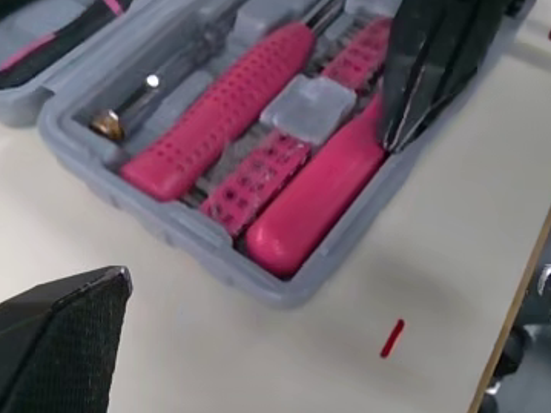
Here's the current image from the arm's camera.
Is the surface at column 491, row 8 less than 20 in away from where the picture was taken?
Yes.

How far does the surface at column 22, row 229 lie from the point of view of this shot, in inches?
Approximately 8.5 in.

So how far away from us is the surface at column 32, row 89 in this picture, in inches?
I'd estimate 9.0 in.

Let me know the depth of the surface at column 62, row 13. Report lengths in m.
Estimated at 0.264 m.

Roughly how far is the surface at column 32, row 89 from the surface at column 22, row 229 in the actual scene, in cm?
Estimated: 5.3 cm.

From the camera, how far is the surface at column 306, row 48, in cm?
I'd estimate 25.2 cm.

